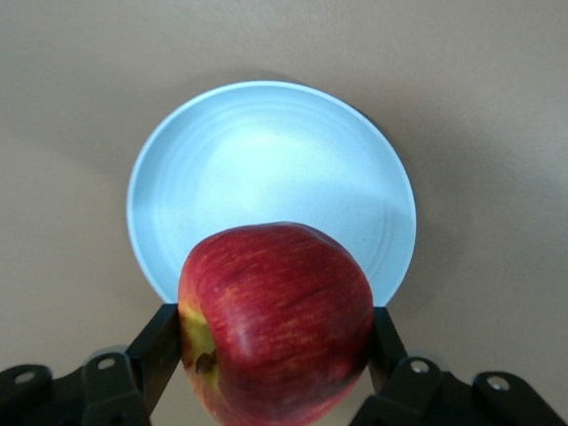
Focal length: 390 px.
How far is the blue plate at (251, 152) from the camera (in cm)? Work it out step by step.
Real span ≈ 19.6 cm
Edge pixels: (129, 190), (412, 194)
Span in pixels = sqrt((412 - 129)^2 + (194 - 190)^2) = 283 px
Distance = focal length * real span / span in pixels = 390 * 19.6 / 283 = 27.0 cm
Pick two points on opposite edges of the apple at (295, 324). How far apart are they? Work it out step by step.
Real span ≈ 6.6 cm
Edge pixels: (180, 324), (372, 324)
Span in pixels = 372 - 180 = 192 px
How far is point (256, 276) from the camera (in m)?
0.120
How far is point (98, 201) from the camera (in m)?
0.306
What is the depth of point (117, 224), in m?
0.310
